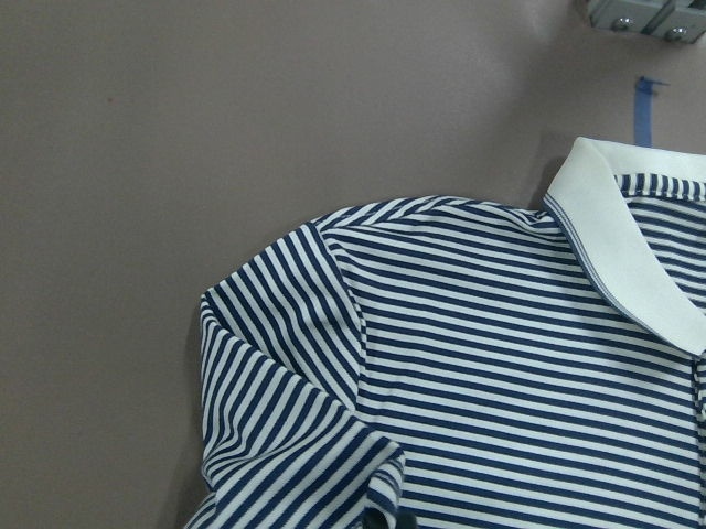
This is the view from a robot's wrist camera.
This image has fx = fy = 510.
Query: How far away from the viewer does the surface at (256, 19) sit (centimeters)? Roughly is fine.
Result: 26
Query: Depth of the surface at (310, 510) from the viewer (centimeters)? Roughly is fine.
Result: 17
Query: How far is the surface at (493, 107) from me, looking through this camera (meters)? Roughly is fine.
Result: 0.26
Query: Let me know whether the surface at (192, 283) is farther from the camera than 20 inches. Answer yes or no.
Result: no
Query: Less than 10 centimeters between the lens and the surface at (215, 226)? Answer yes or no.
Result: no
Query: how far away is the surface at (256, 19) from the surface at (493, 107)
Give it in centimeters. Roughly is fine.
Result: 13
